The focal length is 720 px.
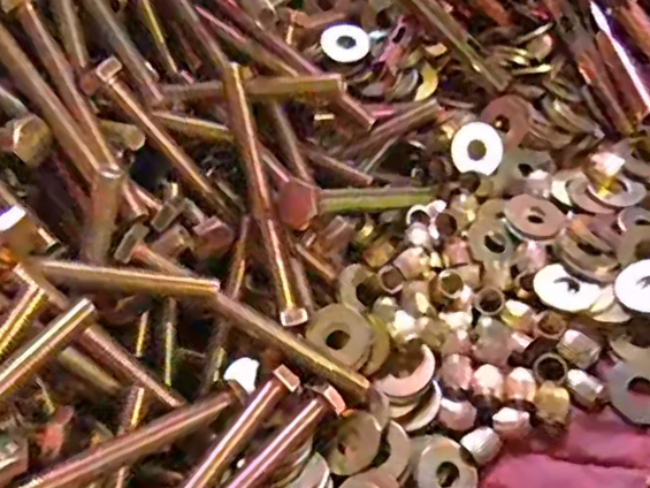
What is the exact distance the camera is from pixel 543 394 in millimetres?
273

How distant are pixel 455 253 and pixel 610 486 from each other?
0.108 meters

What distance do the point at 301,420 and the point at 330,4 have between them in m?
0.231

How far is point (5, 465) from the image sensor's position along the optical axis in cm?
19.3

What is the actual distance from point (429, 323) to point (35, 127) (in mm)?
165

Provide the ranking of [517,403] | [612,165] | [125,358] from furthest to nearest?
[612,165] → [517,403] → [125,358]

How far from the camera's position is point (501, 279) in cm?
30.6

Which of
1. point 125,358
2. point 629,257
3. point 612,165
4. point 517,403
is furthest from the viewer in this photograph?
point 612,165

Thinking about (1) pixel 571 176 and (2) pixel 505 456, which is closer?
(2) pixel 505 456

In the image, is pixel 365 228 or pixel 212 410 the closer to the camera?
pixel 212 410

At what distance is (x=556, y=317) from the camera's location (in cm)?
28.7

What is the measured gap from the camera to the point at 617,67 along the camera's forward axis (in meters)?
0.350

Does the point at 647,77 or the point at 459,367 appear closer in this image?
the point at 459,367

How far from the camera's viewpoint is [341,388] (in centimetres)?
27.2

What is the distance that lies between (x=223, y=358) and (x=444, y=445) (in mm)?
90

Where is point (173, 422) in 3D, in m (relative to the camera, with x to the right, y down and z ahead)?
(-0.052, 0.061, 0.246)

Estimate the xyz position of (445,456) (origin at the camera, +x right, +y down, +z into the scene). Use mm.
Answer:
(44, 78, 266)

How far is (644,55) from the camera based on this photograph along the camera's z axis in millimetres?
344

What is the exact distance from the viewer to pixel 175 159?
0.286 metres

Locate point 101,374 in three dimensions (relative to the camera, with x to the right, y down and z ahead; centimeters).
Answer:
(-7.7, 4.5, 24.6)

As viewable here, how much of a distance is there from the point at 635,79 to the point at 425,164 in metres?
0.104

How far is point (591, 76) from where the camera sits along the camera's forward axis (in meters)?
0.357

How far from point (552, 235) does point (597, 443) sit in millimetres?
89
